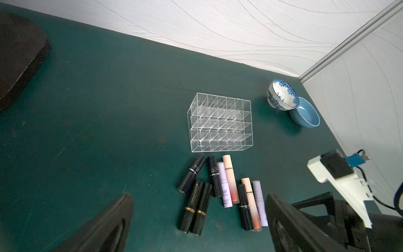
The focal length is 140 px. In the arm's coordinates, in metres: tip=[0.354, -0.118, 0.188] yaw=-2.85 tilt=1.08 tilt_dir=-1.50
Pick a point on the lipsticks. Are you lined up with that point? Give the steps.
Lipsticks: pixel (223, 187)
Going straight down, the gripper lands at: (157, 211)
Gap right in the image ≈ 0.122 m
Gap up in the image ≈ 0.040 m
Image right, in the arm's axes = (cos(yaw), sin(yaw)) = (cos(-2.85), sin(-2.85)) = (-0.958, -0.287)
Image up, in the arm's axes = (-sin(yaw), cos(yaw)) = (0.287, -0.958)
Move = gap right · image right + gap up · image up = 0.122 · (-0.958, -0.287) + 0.040 · (0.287, -0.958) = (-0.105, -0.073) m
New position = tip + move = (0.354, -0.118) + (-0.105, -0.073) = (0.249, -0.191) m
Distance to move = √((-0.105)² + (-0.073)²) = 0.128 m
Lined up (within 0.02 m)? 0.128 ≥ 0.02, so no
